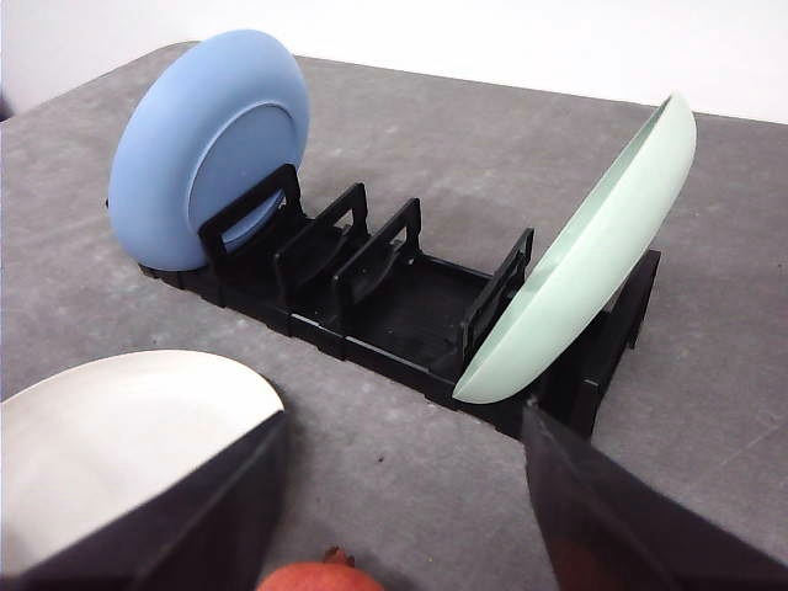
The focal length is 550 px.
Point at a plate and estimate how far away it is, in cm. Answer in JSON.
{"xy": [223, 117], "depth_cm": 36.7}
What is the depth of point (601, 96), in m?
0.683
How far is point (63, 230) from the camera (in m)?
0.568
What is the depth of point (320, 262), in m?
0.453
